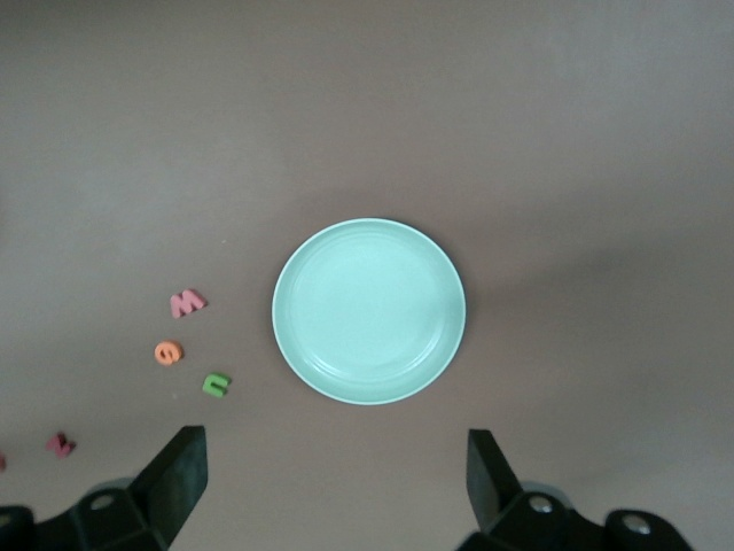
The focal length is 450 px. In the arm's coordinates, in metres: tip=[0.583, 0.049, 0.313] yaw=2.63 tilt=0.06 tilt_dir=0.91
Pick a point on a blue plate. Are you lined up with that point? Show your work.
Blue plate: at (371, 304)
Spot straight below the gripper: (359, 282)
Gap right in the picture ≈ 0.012 m
Gap up in the picture ≈ -0.024 m
Picture right, in the arm's axes = (cos(yaw), sin(yaw)) = (cos(2.63), sin(2.63)) = (-0.872, 0.490)
Picture up, in the arm's axes = (-sin(yaw), cos(yaw)) = (-0.490, -0.872)
Move = gap right × picture right + gap up × picture up = 0.012 × (-0.872, 0.490) + (-0.024) × (-0.490, -0.872) = (0.001, 0.027) m
New position = tip + move = (0.583, 0.049) + (0.001, 0.027) = (0.584, 0.076) m
Length of the move = √(0.001² + 0.027²) = 0.027 m
Lined up (within 0.02 m)? 0.027 ≥ 0.02, so no
